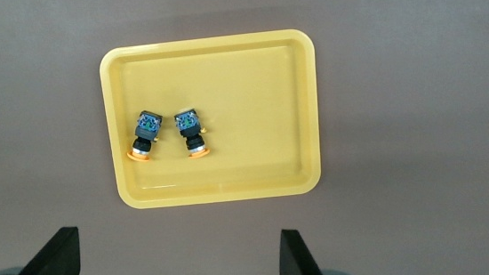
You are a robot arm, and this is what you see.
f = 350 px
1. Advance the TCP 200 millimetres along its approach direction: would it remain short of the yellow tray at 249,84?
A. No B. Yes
B. Yes
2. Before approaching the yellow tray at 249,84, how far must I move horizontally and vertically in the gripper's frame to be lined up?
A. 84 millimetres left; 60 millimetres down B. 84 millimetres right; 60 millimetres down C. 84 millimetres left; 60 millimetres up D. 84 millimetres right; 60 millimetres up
D. 84 millimetres right; 60 millimetres up
